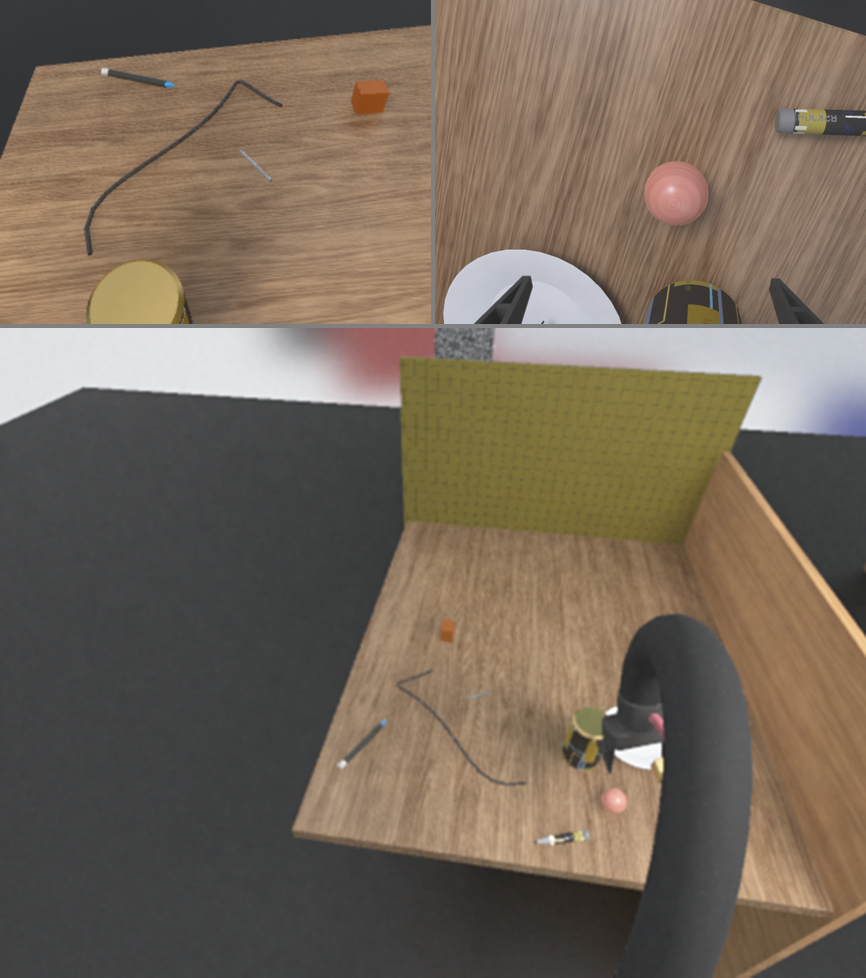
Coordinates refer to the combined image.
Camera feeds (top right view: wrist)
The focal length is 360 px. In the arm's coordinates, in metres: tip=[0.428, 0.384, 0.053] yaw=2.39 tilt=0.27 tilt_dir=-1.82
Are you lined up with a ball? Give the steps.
Ball: at (676, 193)
Going straight down, the gripper lands at: (672, 190)
Gap right in the picture ≈ 0.002 m
Gap up in the picture ≈ -0.002 m
Picture right, in the arm's axes = (cos(yaw), sin(yaw)) = (cos(2.39), sin(2.39)) = (-0.731, 0.683)
Picture up, in the arm's axes = (-sin(yaw), cos(yaw)) = (-0.683, -0.731)
Move = gap right × picture right + gap up × picture up = 0.002 × (-0.731, 0.683) + (-0.002) × (-0.683, -0.731) = (0.000, 0.003) m
Target = tip + move = (0.428, 0.384) + (0.000, 0.003) = (0.428, 0.387) m
Distance to move = √(0.000² + 0.003²) = 0.003 m
Lined up (within 0.02 m)? 0.003 < 0.02, so yes
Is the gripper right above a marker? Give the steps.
Marker: at (821, 122)
Going straight down, the gripper lands at: (672, 190)
Gap right in the picture ≈ 0.089 m
Gap up in the picture ≈ 0.041 m
Picture right, in the arm's axes = (cos(yaw), sin(yaw)) = (cos(2.39), sin(2.39)) = (-0.731, 0.683)
Picture up, in the arm's axes = (-sin(yaw), cos(yaw)) = (-0.683, -0.731)
Move = gap right × picture right + gap up × picture up = 0.089 × (-0.731, 0.683) + 0.041 × (-0.683, -0.731) = (-0.093, 0.031) m
Target = tip + move = (0.428, 0.384) + (-0.093, 0.031) = (0.335, 0.415) m
Distance to move = √((-0.093)² + 0.031²) = 0.098 m
Lined up (within 0.02 m)? 0.098 ≥ 0.02, so no
